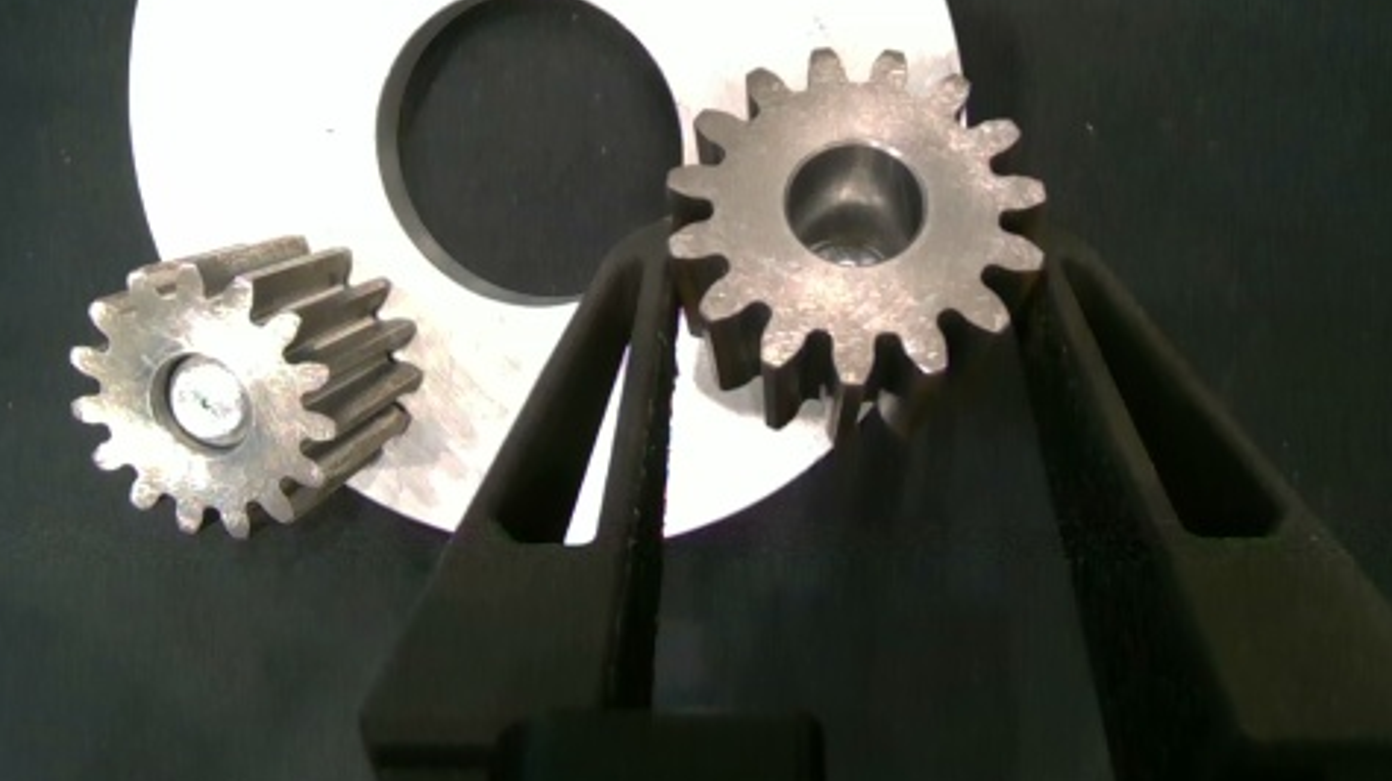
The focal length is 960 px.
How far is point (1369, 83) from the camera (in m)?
0.141
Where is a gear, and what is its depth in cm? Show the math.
Position in the image: (248, 371)
Edge pixels: (217, 250), (275, 517)
Size in the image = sqrt((275 - 217)^2 + (517 - 250)^2) = 273 px
Physical size: about 4.0 cm
Depth = focal length * physical size / size in the image = 960 * 4.0 / 273 = 14.1 cm
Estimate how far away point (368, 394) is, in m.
0.147
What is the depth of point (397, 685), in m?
0.068
